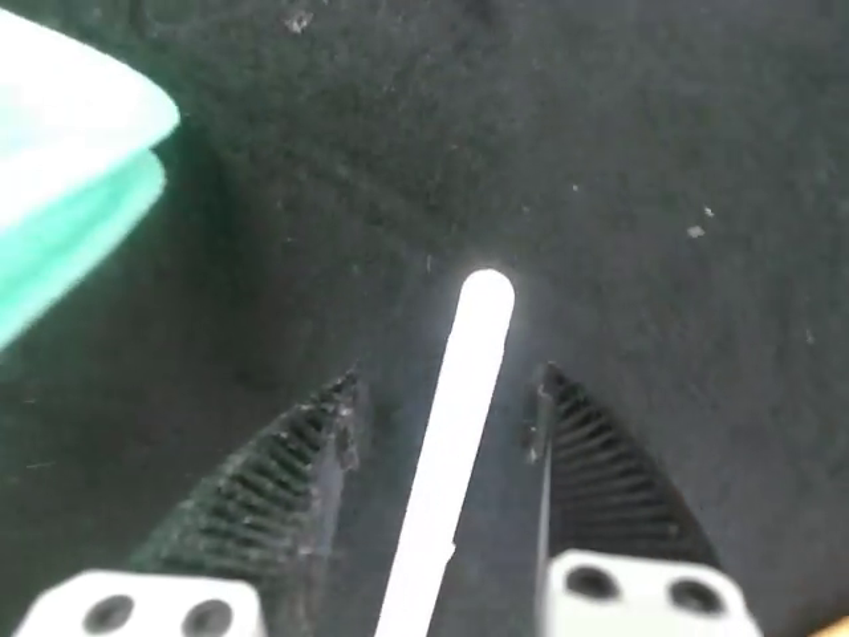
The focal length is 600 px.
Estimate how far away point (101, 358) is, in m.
0.135
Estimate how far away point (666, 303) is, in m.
0.132
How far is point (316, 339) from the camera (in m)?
0.134
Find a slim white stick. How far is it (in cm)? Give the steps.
Location: (458, 425)
Endpoints: (421, 449), (473, 463)
Span in pixels = √((473 - 421)² + (463 - 449)²) = 54 px
Actual span ≈ 1.3 cm
Distance = focal length · actual span / span in pixels = 600 · 1.3 / 54 = 14.4 cm
